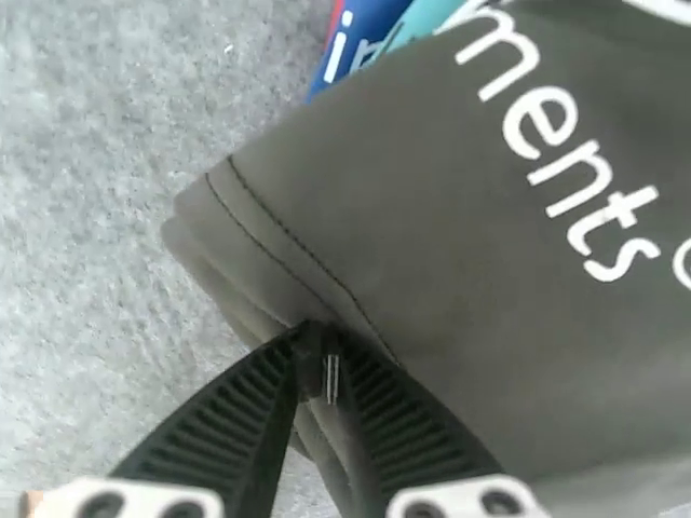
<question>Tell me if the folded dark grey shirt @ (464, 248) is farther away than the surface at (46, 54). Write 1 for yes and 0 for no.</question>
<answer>0</answer>
